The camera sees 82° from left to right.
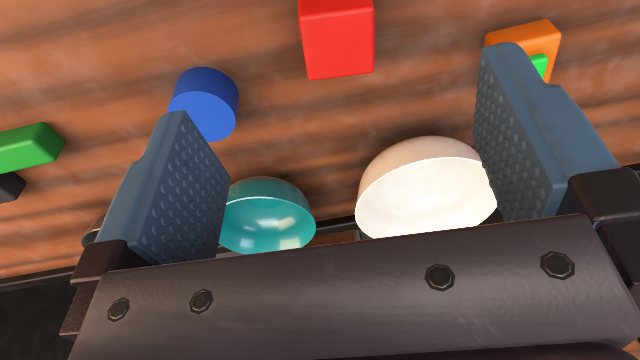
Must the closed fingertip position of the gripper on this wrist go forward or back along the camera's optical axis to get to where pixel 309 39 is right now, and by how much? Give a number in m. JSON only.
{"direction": "forward", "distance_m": 0.120}

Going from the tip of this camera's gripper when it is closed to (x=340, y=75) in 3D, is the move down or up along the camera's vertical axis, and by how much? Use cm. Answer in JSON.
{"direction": "up", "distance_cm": 5.8}

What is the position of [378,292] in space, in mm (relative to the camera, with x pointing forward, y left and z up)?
(62, -10, -19)

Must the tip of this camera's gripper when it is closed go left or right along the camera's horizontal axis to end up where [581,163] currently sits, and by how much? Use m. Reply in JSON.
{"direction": "right", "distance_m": 0.048}

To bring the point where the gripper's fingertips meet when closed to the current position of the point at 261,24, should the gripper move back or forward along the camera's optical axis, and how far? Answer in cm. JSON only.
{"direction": "forward", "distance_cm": 16.2}

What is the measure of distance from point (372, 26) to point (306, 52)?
0.157 feet

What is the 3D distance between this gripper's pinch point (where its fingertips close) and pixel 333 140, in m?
0.262

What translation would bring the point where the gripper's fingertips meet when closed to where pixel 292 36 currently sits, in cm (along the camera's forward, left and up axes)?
(17.1, 2.8, 9.7)

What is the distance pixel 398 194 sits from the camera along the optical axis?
0.447 m

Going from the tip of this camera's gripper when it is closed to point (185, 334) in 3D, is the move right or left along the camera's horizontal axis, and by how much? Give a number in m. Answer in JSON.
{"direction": "left", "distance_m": 0.029}

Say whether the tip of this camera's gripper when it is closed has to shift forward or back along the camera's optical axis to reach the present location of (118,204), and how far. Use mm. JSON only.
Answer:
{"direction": "back", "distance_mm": 29}

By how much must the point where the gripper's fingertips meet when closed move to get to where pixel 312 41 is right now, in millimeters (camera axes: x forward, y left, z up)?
(121, 10, 75)

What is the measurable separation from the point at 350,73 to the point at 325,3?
51 mm

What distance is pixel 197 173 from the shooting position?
0.125 meters

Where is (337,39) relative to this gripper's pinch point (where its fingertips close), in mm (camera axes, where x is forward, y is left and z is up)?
(121, -7, 76)

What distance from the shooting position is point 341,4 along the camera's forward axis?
243 millimetres

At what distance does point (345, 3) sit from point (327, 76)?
0.051 metres

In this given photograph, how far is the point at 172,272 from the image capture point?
7.5 cm

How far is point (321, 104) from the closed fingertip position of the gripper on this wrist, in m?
0.231

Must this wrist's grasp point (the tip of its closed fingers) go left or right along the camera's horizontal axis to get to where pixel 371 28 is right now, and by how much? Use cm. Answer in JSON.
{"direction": "right", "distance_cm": 2.9}
